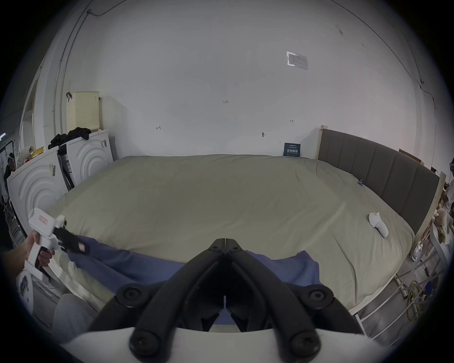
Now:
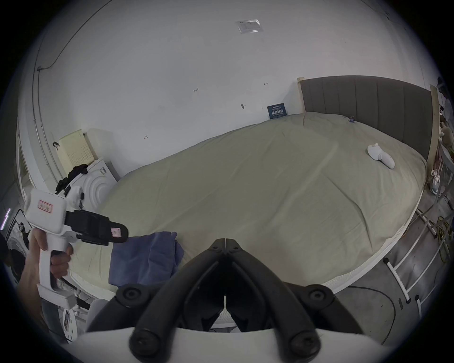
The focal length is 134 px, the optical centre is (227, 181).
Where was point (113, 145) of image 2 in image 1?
[123, 122]
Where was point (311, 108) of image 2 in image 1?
[324, 157]
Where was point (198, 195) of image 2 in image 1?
[208, 217]
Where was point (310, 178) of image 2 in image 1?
[318, 233]
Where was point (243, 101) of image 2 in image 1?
[264, 130]
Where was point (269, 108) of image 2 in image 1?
[286, 144]
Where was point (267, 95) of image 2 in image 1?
[289, 132]
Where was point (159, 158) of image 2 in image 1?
[163, 154]
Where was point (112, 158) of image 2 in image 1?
[117, 135]
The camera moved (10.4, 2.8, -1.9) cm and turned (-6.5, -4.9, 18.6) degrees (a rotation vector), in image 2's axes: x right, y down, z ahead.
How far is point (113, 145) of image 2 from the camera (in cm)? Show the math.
Same point in image 1: (123, 122)
Lens distortion: too large to triangulate
Estimated depth ~ 112.3 cm
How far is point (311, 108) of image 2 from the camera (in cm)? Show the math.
Same point in image 1: (324, 157)
Lens distortion: too large to triangulate
Estimated depth ~ 89.0 cm
